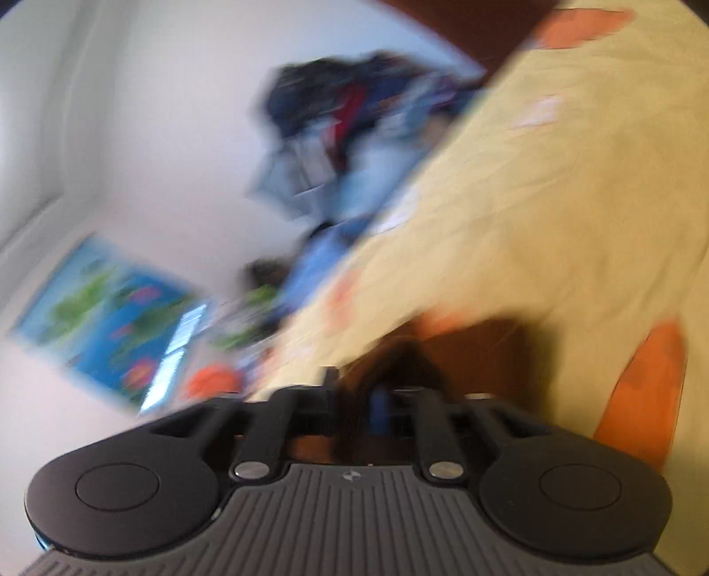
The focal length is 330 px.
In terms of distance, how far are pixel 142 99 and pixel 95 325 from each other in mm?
1917

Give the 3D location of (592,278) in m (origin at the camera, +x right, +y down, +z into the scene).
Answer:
(0.138, -0.012, 0.151)

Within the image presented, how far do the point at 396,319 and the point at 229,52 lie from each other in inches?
96.31

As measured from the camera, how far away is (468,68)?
174.7cm

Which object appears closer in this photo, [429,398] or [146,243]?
[429,398]

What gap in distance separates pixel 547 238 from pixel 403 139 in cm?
179.9

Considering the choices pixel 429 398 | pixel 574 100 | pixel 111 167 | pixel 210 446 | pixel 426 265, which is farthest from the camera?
pixel 111 167

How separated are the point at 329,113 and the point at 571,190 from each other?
1.754 meters

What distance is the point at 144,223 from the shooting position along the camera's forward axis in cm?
284.6

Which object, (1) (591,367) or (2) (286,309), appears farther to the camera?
(2) (286,309)

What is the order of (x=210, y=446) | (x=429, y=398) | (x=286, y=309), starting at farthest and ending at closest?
(x=286, y=309) > (x=429, y=398) > (x=210, y=446)

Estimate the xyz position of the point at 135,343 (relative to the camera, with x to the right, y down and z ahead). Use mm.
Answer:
(-1751, 360, 2267)

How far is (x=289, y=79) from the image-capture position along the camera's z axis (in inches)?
67.20

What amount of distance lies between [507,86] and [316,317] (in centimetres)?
51.8

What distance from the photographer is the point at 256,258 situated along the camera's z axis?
3121 mm

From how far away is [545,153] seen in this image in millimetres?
223

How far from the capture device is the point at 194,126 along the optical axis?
2.173 m

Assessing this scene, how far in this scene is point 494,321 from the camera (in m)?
0.217

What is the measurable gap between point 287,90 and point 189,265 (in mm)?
2014

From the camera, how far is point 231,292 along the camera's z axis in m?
3.083

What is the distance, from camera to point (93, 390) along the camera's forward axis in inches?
73.29

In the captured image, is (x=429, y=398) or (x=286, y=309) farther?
(x=286, y=309)

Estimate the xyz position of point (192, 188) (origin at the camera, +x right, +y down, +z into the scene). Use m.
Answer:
(-1.412, -0.983, 2.586)
